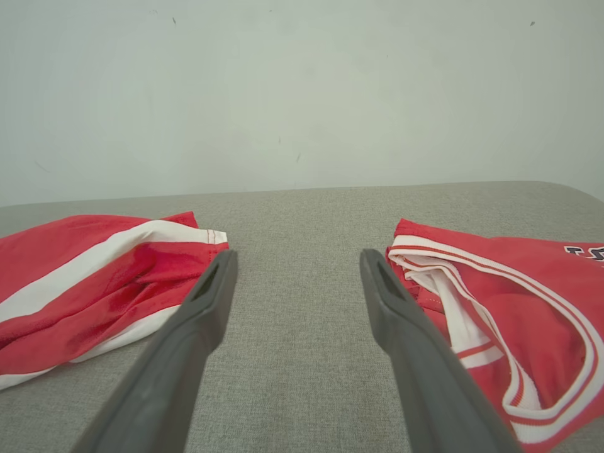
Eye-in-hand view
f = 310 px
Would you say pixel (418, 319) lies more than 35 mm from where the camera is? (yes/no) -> Yes.
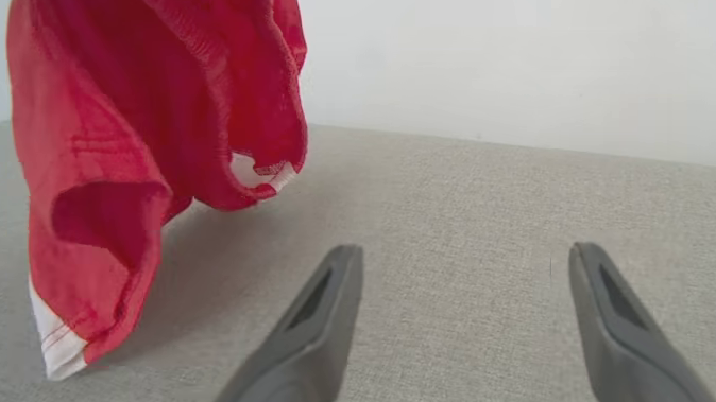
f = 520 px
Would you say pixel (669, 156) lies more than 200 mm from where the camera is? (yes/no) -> Yes.
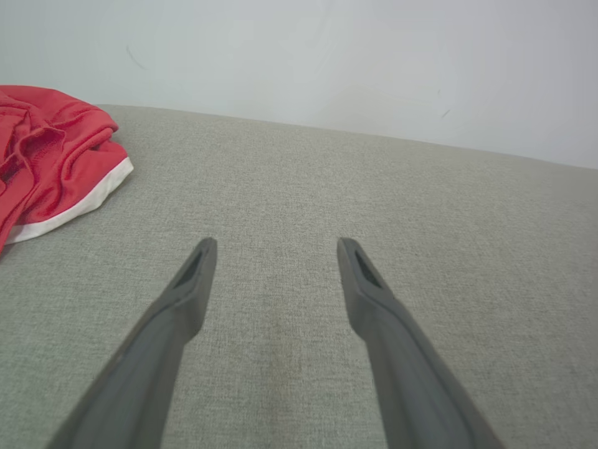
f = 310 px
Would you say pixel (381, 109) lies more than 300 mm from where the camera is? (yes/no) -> Yes.
